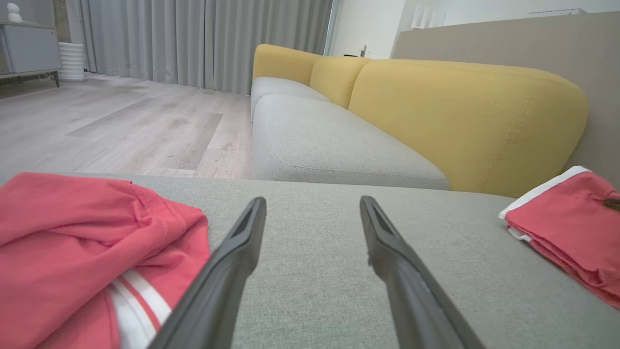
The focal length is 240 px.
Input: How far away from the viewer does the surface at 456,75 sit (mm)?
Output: Depth: 822 millimeters.
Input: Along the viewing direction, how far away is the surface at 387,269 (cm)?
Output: The camera is 7.8 centimeters from the surface at 387,269.
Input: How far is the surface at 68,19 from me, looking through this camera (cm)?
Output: Around 243.3 centimeters.
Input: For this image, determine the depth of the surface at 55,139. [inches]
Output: Somewhere near 45.9 inches.
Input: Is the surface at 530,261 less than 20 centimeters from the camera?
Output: No
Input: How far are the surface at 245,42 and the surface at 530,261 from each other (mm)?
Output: Looks like 3569 millimeters.
